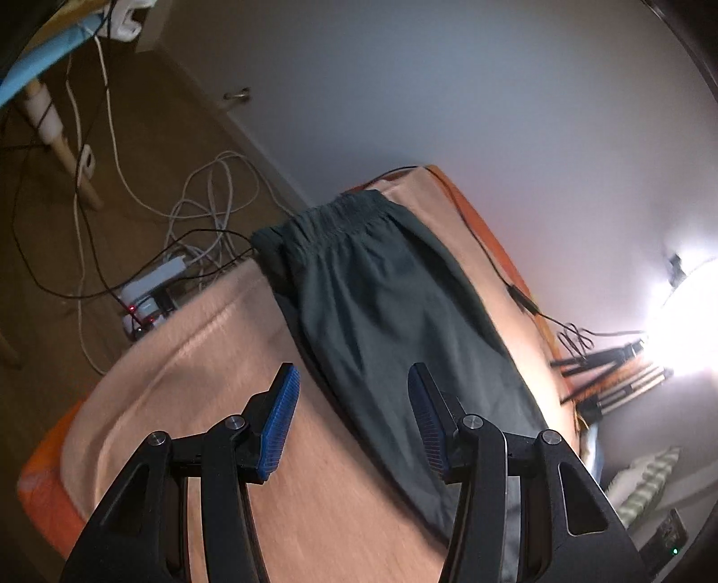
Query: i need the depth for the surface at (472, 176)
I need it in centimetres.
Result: 37.3
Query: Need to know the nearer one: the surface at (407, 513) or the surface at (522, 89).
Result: surface at (407, 513)
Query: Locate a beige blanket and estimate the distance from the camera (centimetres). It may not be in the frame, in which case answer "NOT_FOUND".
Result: (201, 358), 11.0 centimeters
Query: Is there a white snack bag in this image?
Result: No.
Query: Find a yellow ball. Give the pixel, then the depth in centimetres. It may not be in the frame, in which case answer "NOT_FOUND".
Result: NOT_FOUND
